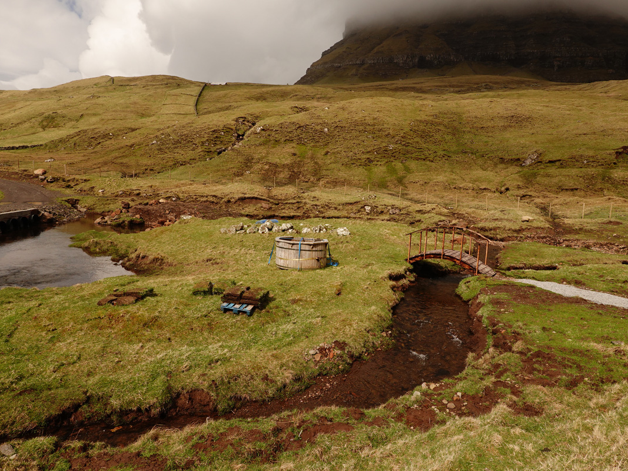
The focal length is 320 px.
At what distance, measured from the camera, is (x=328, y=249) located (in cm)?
3094

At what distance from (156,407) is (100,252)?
102 feet

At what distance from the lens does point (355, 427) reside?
11.1 metres

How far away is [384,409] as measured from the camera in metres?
12.6

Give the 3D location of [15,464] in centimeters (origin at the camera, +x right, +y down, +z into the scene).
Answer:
(-877, 673, 913)

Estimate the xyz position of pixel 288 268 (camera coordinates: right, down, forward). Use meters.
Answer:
(-2.29, 2.91, 27.81)

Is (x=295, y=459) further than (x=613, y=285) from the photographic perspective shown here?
No

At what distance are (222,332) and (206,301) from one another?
374 centimetres

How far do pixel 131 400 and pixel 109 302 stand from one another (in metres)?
9.01

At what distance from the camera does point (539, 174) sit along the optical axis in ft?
245

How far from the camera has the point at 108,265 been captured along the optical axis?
3282 centimetres

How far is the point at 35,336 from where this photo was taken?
15921 millimetres

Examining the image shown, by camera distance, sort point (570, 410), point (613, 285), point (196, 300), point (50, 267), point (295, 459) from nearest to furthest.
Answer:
point (295, 459), point (570, 410), point (196, 300), point (613, 285), point (50, 267)

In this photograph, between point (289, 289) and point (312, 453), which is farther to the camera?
point (289, 289)

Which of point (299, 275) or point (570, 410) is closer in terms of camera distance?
point (570, 410)

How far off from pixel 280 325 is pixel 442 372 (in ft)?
29.2

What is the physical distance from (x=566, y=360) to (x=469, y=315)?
796 centimetres

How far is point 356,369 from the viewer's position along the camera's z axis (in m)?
16.2

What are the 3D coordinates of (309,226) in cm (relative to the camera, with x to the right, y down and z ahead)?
(-55, -104, 3925)

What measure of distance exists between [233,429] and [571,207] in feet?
222

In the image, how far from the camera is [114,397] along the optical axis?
1266 cm

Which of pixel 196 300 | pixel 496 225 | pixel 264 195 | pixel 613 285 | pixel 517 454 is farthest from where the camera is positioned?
pixel 264 195

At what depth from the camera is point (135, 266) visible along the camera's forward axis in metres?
32.5
